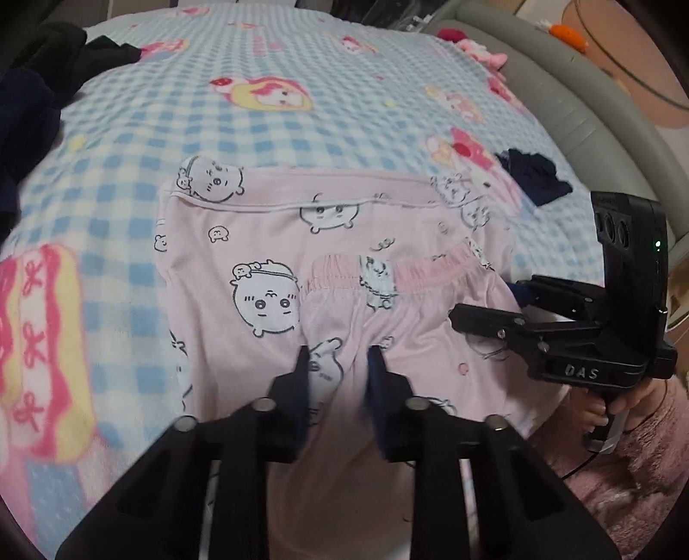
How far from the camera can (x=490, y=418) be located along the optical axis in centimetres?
6.7

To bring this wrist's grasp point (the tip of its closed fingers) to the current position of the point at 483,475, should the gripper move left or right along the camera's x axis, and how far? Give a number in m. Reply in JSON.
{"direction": "right", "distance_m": 0.042}

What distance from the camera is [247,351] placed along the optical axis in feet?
0.445

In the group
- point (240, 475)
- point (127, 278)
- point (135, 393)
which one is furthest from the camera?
point (127, 278)

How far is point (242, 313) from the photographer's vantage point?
0.479ft

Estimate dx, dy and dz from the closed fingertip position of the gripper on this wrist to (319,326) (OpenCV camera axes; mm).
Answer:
(-10, -12, 16)

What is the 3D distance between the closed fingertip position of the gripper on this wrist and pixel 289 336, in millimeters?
32

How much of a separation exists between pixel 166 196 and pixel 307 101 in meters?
0.326

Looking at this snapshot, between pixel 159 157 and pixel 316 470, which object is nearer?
pixel 316 470

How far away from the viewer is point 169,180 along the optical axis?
178 mm

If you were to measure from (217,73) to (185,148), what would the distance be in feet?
1.092

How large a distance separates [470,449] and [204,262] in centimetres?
16.8

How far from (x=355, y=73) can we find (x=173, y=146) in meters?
0.570

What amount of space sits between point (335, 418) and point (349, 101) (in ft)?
1.659

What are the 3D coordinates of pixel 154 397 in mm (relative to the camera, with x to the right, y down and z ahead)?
(-96, 58, 106)

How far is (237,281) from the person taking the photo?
155 millimetres

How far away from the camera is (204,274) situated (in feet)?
0.492

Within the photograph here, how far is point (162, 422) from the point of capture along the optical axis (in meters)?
0.101

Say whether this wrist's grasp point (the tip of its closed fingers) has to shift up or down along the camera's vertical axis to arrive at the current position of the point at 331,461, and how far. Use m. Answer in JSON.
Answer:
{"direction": "down", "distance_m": 0.052}

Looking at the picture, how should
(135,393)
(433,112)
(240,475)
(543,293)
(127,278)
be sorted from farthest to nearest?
1. (433,112)
2. (543,293)
3. (127,278)
4. (135,393)
5. (240,475)

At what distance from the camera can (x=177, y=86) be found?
29.3 centimetres

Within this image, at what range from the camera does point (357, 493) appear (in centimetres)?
10.7

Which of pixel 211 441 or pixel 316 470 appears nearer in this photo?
pixel 211 441

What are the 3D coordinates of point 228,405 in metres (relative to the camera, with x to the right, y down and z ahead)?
(-0.054, 0.059, 0.114)

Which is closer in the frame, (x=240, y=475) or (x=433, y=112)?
(x=240, y=475)

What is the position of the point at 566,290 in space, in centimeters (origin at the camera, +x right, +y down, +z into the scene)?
(18.4, 0.4, 15.4)

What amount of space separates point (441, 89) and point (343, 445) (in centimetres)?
94.1
